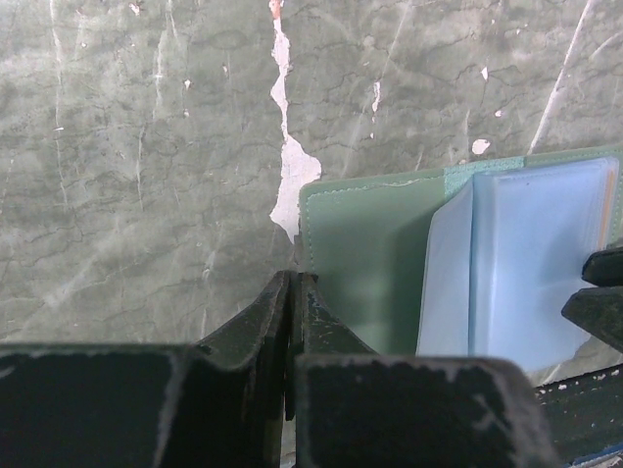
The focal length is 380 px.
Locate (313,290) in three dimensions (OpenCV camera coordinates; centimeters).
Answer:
(0.1, 1.8, 12.1)

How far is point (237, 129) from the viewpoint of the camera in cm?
13.4

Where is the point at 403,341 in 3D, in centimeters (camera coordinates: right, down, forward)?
(4.2, 4.9, 17.5)

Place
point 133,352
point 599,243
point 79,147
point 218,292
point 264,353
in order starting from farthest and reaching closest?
1. point 599,243
2. point 218,292
3. point 79,147
4. point 264,353
5. point 133,352

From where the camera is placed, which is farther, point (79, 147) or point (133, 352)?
point (79, 147)

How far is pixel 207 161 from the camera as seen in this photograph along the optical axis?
134 millimetres

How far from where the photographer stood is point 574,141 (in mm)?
176

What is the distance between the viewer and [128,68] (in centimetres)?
12.0

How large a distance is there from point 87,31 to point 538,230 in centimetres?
17.9

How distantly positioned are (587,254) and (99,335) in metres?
0.206

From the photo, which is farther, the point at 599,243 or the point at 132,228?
the point at 599,243

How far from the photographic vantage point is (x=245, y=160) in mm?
137

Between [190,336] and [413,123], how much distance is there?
0.396 feet

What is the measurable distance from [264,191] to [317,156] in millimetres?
24

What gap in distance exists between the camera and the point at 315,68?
13.6 centimetres

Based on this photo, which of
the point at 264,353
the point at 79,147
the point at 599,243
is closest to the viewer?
the point at 264,353

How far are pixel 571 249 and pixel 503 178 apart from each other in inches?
1.99

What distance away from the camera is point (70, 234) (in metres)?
0.127

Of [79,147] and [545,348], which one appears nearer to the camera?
[79,147]

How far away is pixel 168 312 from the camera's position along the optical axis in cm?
14.4

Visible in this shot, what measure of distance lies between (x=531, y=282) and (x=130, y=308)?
0.539ft

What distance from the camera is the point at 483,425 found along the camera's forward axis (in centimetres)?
3.0

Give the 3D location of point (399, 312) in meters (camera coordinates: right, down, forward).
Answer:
(0.039, 0.035, 0.171)
